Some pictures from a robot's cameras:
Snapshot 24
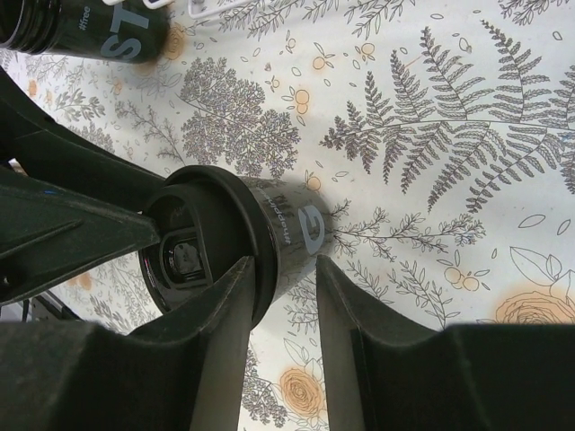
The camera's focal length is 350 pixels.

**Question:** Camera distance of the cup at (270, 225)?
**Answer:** About 16.5 cm

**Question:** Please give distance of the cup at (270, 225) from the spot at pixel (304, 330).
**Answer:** About 13.3 cm

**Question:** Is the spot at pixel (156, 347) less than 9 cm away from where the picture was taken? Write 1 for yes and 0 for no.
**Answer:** 1

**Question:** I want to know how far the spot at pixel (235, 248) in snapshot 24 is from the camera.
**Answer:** About 15.6 cm

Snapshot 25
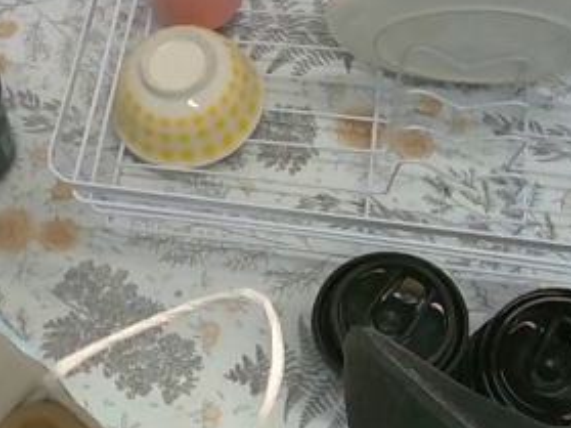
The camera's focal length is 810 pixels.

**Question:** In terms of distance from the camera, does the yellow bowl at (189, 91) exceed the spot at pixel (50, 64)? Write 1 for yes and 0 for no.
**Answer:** 0

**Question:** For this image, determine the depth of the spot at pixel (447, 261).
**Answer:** About 60.8 cm

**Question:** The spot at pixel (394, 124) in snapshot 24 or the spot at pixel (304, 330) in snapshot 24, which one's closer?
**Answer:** The spot at pixel (394, 124) in snapshot 24

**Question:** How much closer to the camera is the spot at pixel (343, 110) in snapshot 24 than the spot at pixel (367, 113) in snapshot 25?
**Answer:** 43.2 cm

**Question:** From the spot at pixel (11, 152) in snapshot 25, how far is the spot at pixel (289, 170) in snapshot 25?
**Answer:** About 21.8 cm

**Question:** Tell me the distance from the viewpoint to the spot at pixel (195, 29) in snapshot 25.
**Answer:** About 60.6 cm

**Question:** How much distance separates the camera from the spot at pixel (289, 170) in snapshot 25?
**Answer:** About 63.5 cm

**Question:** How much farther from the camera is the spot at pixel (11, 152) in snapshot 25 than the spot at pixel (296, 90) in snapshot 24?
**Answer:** 36.5 cm

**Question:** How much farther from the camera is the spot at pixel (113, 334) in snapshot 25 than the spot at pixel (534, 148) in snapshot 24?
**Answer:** 38.4 cm

